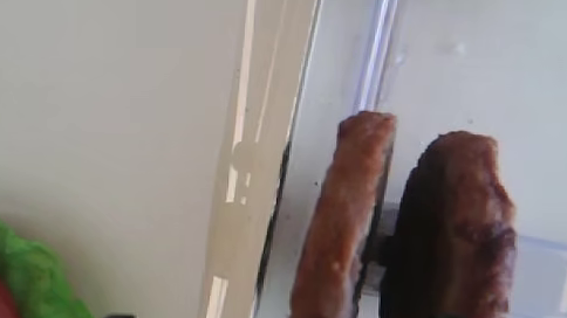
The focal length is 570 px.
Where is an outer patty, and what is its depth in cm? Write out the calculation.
Position in the image: (322, 297)
Edges: (303, 249), (359, 260)
Size in pixels = sqrt((359 - 303)**2 + (260 - 249)**2) = 57 px
Physical size ~ 1.4 cm
Depth = focal length * physical size / size in pixels = 570 * 1.4 / 57 = 14.0 cm
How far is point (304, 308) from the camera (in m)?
0.140
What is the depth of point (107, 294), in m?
0.231
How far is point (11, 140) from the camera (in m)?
0.225
